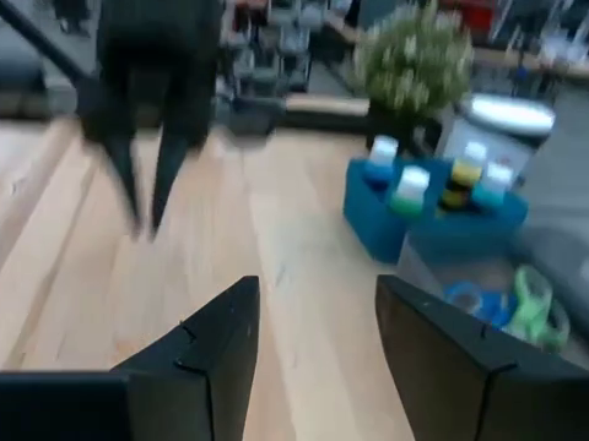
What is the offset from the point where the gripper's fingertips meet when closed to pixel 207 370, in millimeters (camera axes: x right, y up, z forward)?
(-19, -3, -51)

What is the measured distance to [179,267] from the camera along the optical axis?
378 millimetres

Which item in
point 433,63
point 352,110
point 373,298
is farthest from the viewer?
point 352,110

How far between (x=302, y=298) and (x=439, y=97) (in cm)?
36.7

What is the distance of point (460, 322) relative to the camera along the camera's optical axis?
0.08 m

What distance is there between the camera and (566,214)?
2.48 meters

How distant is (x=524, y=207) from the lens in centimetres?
45.0

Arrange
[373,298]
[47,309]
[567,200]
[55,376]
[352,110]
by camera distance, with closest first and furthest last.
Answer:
[55,376] < [47,309] < [373,298] < [352,110] < [567,200]

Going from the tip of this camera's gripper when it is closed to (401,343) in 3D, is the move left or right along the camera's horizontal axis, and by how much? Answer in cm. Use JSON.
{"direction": "right", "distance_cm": 1.8}

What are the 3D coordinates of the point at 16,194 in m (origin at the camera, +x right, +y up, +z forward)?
(-0.309, 0.029, 0.425)

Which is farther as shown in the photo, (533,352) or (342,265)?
(342,265)

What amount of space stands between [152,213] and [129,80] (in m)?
0.08

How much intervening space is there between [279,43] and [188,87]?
205.8 centimetres

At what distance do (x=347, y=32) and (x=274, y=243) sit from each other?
1976mm

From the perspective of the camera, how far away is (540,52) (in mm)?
2454

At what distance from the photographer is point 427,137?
2.490 feet

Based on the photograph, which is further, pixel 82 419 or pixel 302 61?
pixel 302 61

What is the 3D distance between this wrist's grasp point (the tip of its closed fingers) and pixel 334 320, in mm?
261

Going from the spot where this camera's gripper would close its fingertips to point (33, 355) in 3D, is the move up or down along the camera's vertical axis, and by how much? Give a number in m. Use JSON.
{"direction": "down", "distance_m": 0.080}

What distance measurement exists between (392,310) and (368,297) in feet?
1.00

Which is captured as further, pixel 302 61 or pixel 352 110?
pixel 302 61

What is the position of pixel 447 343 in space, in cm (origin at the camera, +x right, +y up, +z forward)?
(2.6, -2.1, 7.0)

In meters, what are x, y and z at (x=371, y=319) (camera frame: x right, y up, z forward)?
(0.070, -0.091, 0.367)

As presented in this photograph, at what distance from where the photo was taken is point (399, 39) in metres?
0.56

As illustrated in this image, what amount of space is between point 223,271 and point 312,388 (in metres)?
0.14

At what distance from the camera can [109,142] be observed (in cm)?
23.4

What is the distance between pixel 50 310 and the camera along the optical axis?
1.023 ft
